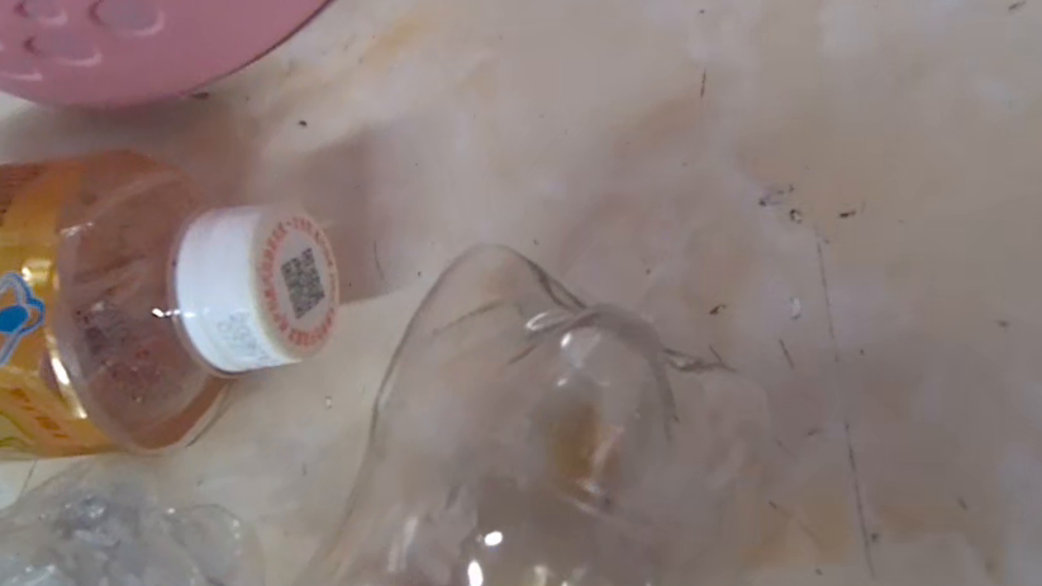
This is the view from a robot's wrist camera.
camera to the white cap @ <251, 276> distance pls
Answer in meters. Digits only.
0.162
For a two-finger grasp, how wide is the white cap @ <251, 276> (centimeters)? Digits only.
3.2
